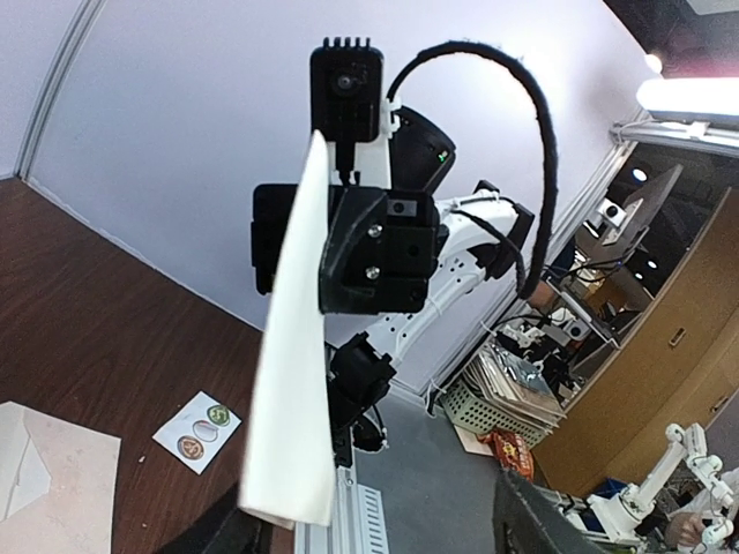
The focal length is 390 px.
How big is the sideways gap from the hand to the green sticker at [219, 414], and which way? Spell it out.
left: twenty-one centimetres

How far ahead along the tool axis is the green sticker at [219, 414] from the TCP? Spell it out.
twenty-eight centimetres

